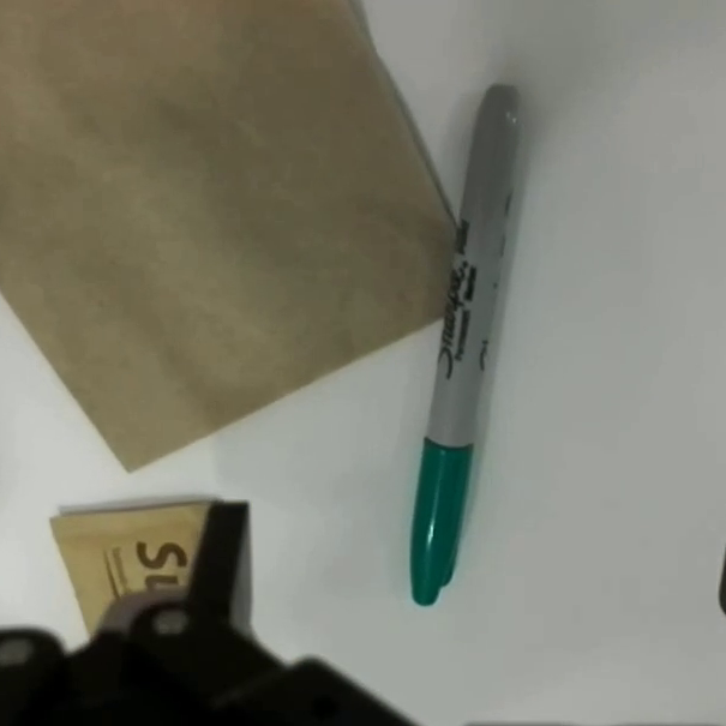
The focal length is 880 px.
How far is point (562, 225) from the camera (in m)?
0.213
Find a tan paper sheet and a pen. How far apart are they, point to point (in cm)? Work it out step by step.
Tan paper sheet: at (155, 148), depth ≈ 20.5 cm
Pen: at (497, 127), depth ≈ 20.0 cm
Offset in the image plane ≈ 7.8 cm
Depth offset = 20.5 - 20.0 = 0.5 cm
Straight-line distance = sqrt(offset in the image plane^2 + depth offset^2) = sqrt(7.8^2 + 0.5^2) = 7.8 cm
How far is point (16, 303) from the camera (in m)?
0.220
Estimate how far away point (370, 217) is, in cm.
21.2
